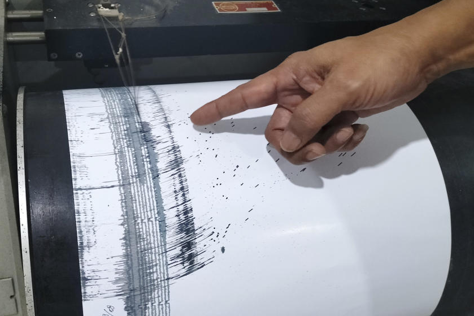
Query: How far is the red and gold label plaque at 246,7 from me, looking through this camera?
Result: 27.0 in
